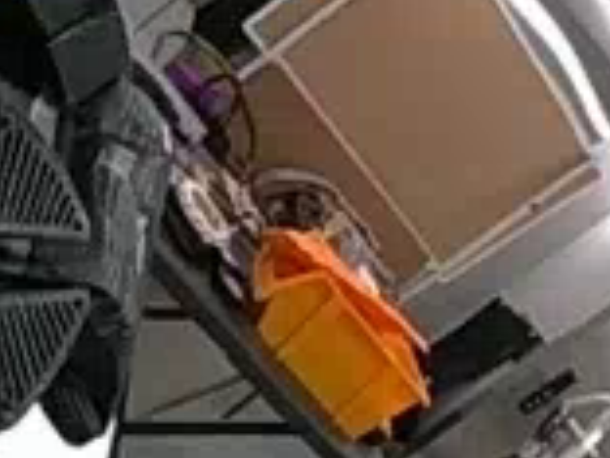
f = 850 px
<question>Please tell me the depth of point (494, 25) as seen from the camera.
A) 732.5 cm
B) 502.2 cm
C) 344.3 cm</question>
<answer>C)</answer>
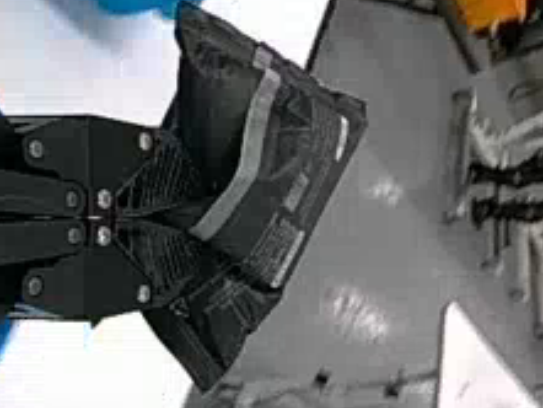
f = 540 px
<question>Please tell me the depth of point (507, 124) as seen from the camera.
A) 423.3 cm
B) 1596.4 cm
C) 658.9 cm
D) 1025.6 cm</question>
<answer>A)</answer>
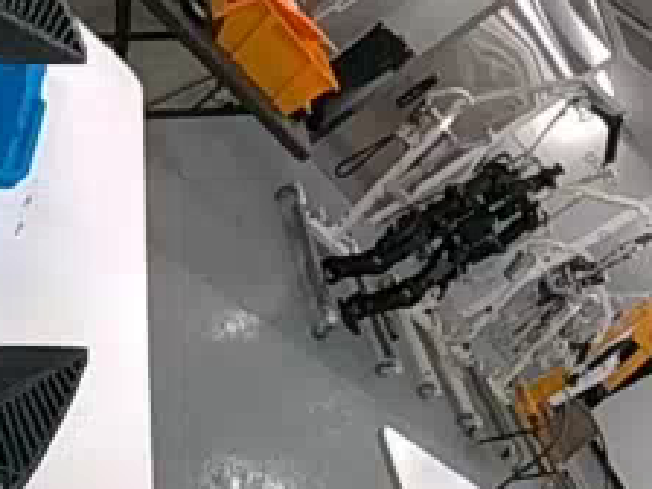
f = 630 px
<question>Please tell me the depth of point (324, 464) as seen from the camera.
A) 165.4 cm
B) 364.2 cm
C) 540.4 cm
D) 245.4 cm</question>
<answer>D)</answer>
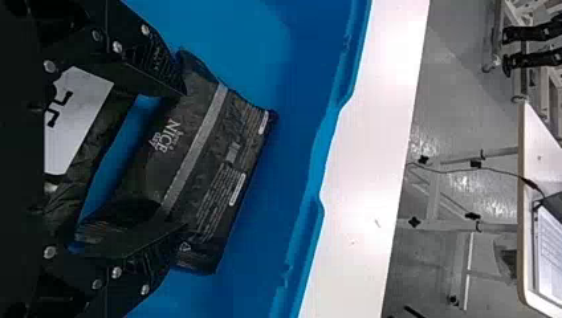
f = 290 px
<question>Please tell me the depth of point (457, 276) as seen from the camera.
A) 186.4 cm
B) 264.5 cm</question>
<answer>A)</answer>
